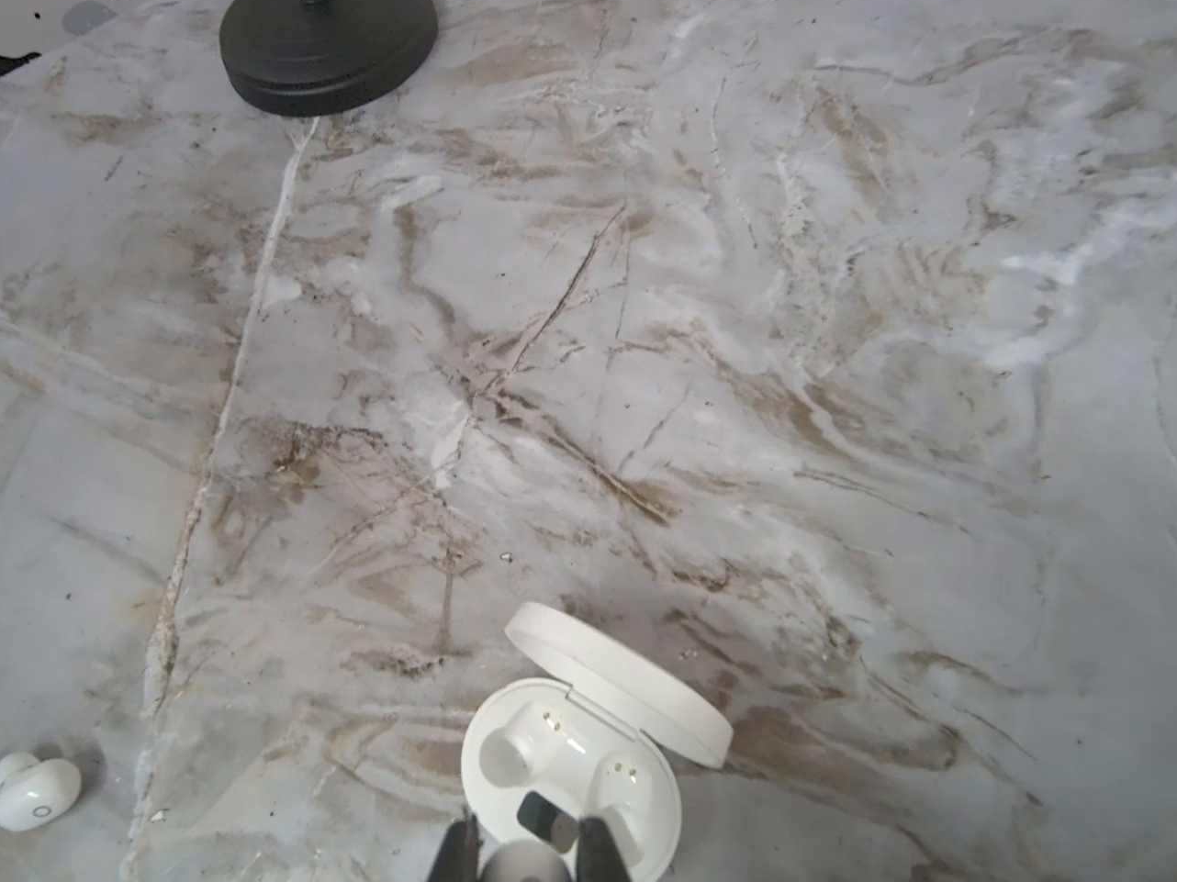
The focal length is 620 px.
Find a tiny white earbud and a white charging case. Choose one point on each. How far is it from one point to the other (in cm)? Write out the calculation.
Tiny white earbud: at (37, 788), depth ≈ 17.8 cm
White charging case: at (563, 734), depth ≈ 16.9 cm
Offset across the image ≈ 15.2 cm
Depth offset = 17.8 − 16.9 = 0.9 cm
Straight-line distance = √(offset across the image² + depth offset²) = √(15.2² + 0.9²) = 15.2 cm
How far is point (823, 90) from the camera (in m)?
0.284
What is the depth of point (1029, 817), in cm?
16.3
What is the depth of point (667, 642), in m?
0.191
